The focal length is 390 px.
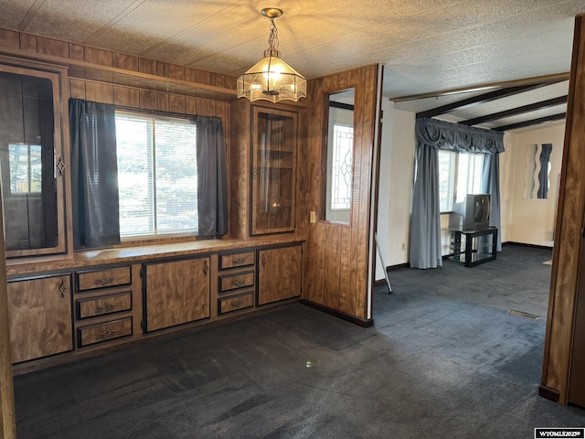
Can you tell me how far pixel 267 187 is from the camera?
4.19m

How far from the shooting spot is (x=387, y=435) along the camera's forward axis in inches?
86.4

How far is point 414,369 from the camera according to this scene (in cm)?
296

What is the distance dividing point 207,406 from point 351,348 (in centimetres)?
135

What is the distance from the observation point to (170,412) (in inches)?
93.5

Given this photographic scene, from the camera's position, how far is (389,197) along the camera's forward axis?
19.0ft

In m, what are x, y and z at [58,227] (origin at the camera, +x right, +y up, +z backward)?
(-1.76, -0.06, -2.92)

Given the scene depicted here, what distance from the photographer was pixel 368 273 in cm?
377

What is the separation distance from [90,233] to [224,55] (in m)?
1.87

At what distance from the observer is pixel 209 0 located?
225 cm

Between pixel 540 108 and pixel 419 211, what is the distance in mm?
2483

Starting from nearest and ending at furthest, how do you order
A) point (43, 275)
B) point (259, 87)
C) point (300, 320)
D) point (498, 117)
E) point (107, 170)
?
point (259, 87) → point (43, 275) → point (107, 170) → point (300, 320) → point (498, 117)

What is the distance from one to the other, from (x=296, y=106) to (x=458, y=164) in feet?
14.1

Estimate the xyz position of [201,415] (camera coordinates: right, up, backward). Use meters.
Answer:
(-0.55, -1.19, -2.36)

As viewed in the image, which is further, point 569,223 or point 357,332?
point 357,332

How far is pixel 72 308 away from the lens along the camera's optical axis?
9.69 feet

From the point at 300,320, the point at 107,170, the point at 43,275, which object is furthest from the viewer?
the point at 300,320

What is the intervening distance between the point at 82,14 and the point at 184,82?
107 cm

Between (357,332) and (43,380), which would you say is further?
(357,332)

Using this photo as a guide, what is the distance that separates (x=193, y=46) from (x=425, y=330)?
326 centimetres

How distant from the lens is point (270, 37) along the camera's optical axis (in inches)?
107

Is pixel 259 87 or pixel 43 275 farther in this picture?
pixel 43 275

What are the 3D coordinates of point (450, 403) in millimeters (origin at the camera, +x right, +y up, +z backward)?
(1021, -1193, -2518)
